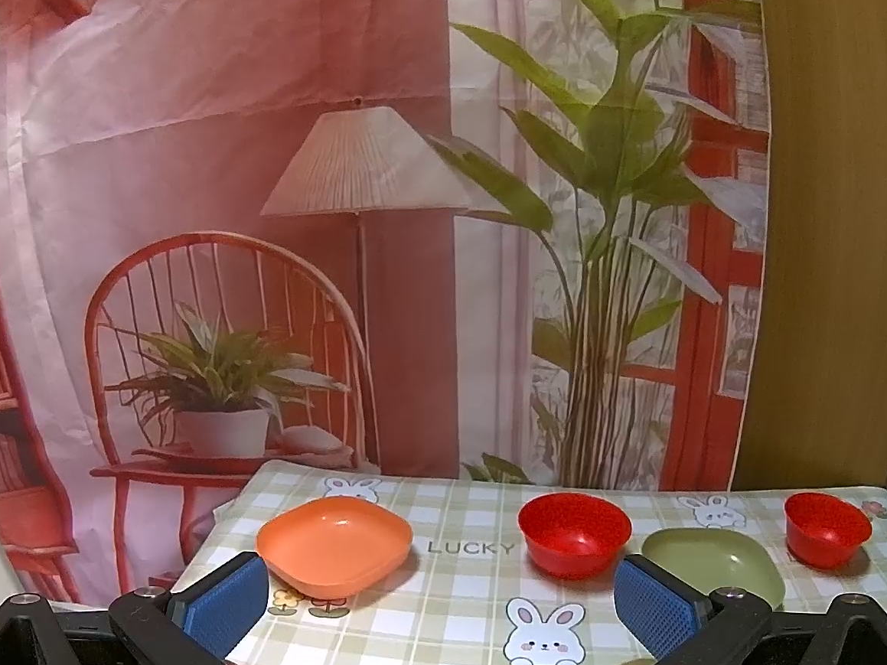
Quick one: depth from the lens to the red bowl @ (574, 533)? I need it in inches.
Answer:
23.1
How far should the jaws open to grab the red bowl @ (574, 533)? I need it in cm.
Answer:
10.9
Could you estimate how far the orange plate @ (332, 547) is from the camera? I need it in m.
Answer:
0.579
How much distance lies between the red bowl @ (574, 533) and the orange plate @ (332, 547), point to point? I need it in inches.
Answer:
10.0
